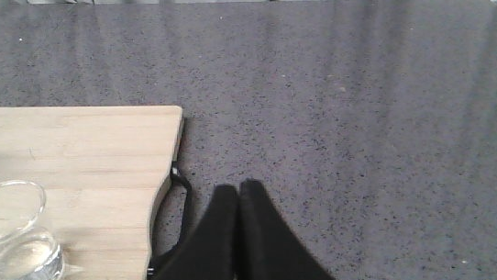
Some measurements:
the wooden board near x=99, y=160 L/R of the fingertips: left
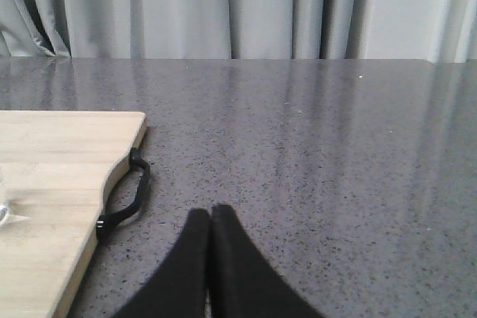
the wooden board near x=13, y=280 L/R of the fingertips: left
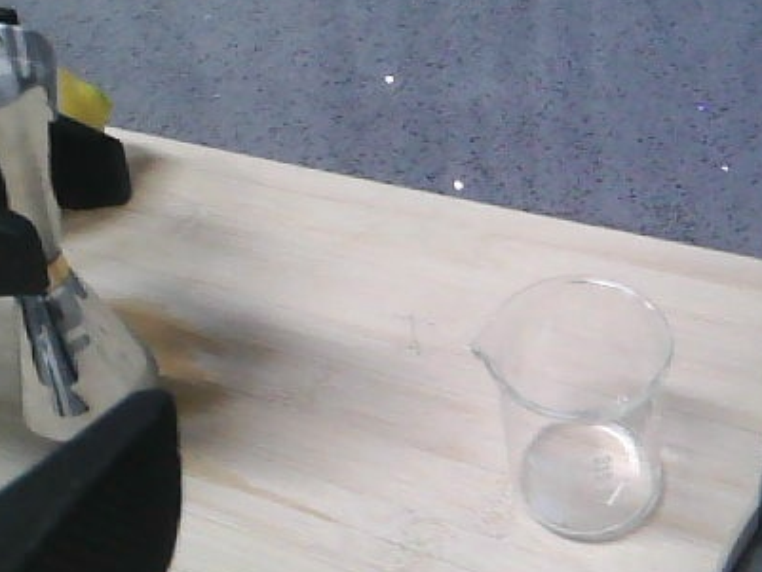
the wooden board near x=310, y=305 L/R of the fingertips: left
